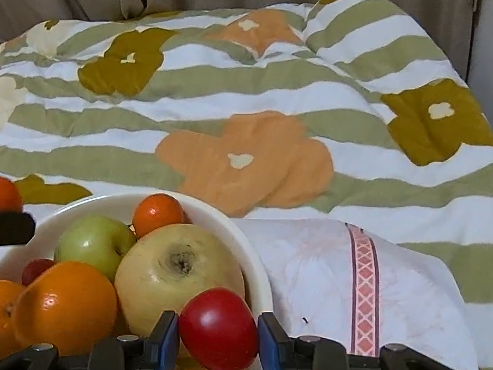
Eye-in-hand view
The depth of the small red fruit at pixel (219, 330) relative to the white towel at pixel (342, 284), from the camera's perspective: closer.
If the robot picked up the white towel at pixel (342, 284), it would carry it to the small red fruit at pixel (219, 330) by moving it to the left in the frame.
